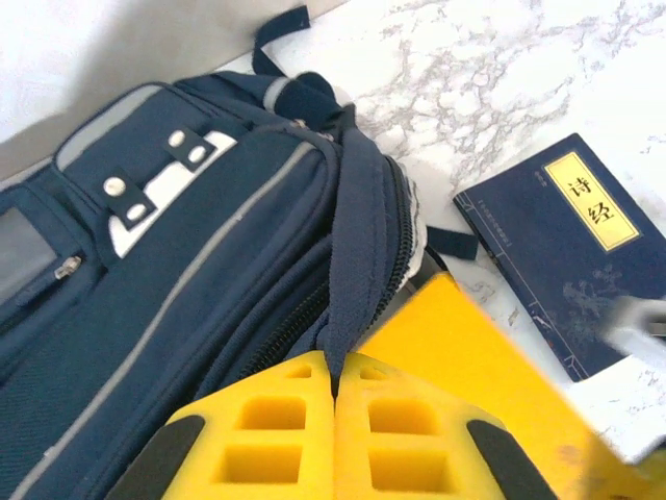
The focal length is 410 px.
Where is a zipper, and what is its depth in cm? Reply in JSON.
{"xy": [281, 341], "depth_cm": 22.2}
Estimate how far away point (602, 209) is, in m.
0.359
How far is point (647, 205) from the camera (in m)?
0.379
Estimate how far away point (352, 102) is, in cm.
43.0
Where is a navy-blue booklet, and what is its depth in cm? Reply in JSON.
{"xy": [572, 242], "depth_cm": 35.8}
